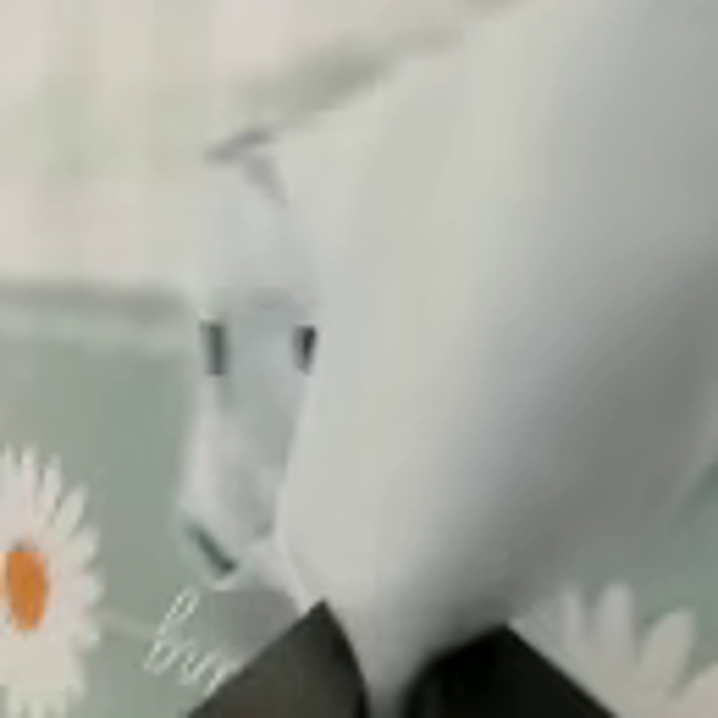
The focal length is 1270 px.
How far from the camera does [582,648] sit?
14.69 inches

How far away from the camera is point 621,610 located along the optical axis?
363 mm

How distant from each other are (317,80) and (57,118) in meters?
0.16

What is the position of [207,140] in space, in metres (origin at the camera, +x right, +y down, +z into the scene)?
(-0.057, -0.082, 0.478)

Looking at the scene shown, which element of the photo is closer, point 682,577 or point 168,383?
point 682,577

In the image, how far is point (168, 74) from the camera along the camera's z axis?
0.49 m

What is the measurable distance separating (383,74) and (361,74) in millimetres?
10

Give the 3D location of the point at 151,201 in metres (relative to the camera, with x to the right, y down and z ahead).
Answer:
(-0.082, -0.063, 0.506)

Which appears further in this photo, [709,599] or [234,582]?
[234,582]

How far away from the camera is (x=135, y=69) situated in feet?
1.66

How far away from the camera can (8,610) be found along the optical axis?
1.968 ft

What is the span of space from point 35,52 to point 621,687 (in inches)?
14.56

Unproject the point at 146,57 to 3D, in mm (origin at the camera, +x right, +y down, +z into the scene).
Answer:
(-84, -119, 501)

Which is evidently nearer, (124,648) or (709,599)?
(709,599)

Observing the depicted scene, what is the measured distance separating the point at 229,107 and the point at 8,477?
228 mm

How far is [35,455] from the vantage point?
0.58m

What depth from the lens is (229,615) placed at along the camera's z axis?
486 millimetres

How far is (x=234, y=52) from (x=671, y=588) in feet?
0.81

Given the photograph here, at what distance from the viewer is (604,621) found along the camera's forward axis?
0.37 m

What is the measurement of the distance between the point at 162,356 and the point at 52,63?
144mm

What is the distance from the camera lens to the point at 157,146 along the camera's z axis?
0.50 metres
